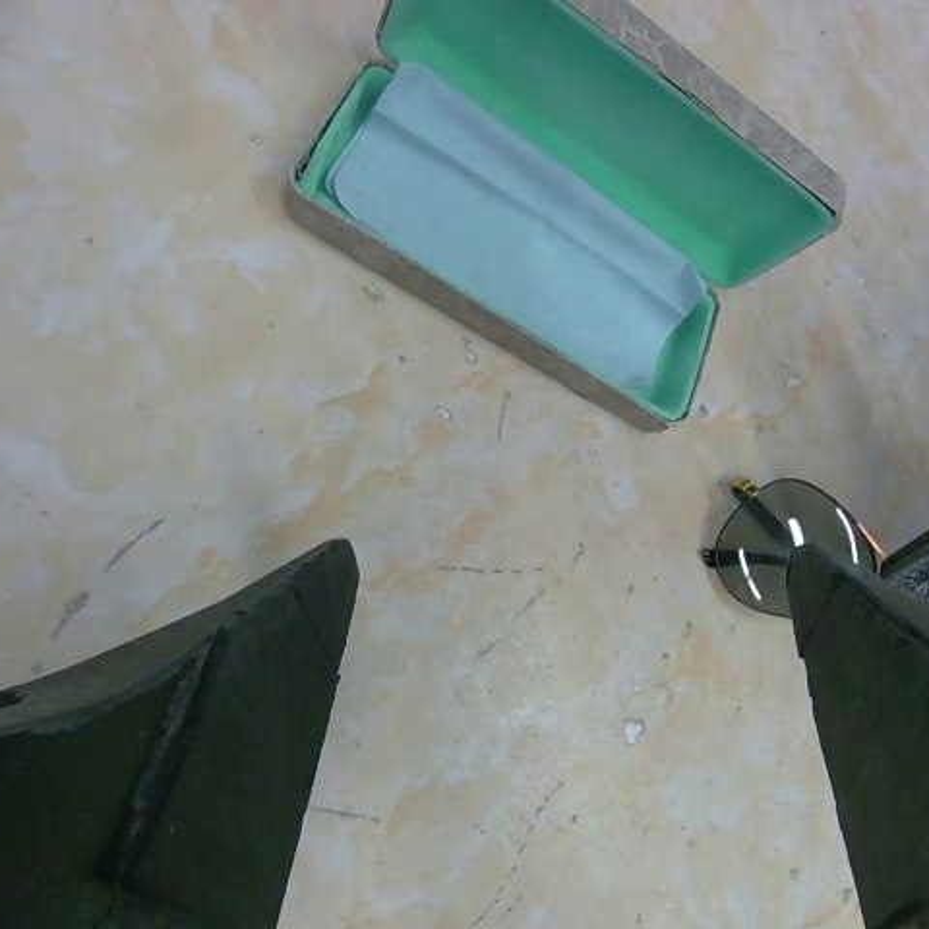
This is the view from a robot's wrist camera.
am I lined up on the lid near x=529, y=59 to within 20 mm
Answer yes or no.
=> No
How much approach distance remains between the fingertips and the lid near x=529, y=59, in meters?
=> 0.172 m
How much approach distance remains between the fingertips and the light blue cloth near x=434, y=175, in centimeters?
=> 17.0 cm
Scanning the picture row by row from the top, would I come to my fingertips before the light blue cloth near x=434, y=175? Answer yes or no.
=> No
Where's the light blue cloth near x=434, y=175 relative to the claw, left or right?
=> Left
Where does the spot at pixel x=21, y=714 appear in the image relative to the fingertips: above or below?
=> Below
